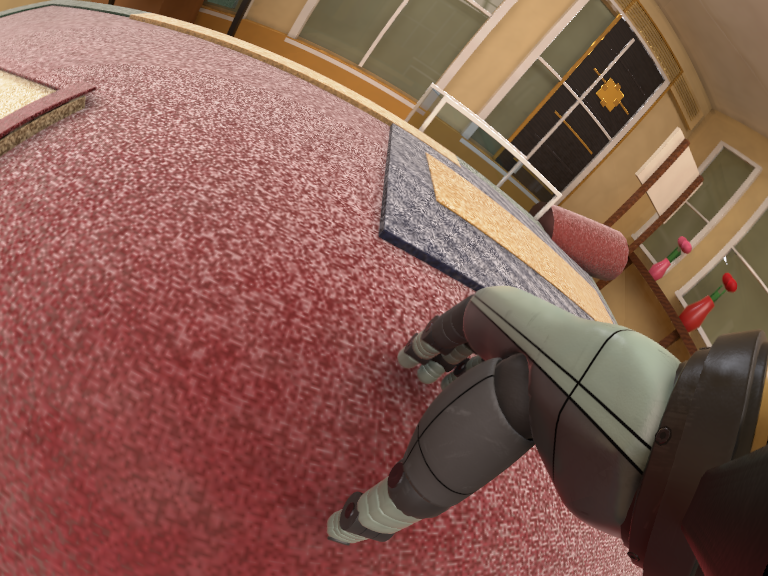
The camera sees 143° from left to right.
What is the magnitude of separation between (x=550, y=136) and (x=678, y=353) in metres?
2.202

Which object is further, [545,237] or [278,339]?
[545,237]

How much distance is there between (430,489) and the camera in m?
0.088

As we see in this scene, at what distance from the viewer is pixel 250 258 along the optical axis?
0.246 m

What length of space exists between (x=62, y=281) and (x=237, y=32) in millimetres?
2755

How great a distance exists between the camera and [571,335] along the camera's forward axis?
0.239 feet

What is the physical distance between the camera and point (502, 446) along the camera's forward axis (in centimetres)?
7.8

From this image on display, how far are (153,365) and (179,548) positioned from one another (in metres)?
0.110

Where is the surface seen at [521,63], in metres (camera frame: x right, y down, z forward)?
(1.110, -1.813, 1.841)

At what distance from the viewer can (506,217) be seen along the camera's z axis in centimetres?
77.5

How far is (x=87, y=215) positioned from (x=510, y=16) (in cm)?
289.3

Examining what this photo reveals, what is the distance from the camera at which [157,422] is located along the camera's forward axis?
0.429 ft

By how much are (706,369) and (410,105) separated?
260.1 cm

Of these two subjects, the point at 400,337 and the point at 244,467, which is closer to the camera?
the point at 244,467

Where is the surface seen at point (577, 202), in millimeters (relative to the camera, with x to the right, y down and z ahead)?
(2100, -928, 2789)

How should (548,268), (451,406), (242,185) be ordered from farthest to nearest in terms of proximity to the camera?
(548,268) > (242,185) > (451,406)

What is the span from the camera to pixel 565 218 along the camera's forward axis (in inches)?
42.03

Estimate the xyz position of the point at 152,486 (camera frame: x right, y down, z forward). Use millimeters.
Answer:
(-124, 106, 107)

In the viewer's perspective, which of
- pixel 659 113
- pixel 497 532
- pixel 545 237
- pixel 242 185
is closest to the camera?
pixel 497 532

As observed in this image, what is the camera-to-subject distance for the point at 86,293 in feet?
0.457

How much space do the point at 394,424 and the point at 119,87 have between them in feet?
1.914

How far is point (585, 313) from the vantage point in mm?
724

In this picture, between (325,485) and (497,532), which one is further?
(497,532)
